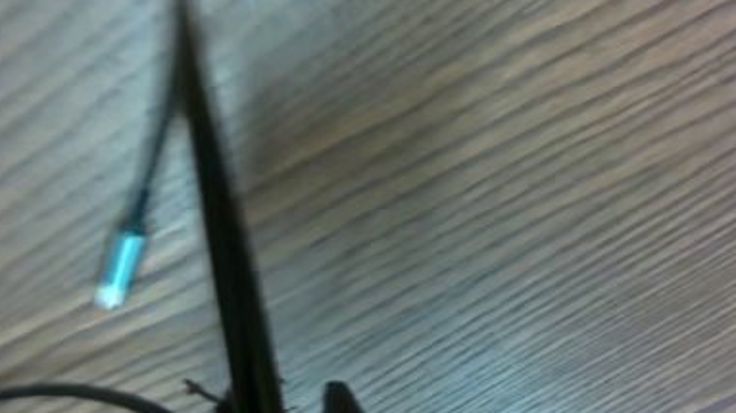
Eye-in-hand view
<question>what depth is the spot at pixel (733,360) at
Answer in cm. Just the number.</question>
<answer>25</answer>
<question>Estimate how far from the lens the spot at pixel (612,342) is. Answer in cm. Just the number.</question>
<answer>24</answer>
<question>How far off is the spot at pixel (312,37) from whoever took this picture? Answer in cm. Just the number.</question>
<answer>20</answer>
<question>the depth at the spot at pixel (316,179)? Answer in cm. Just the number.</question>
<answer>21</answer>
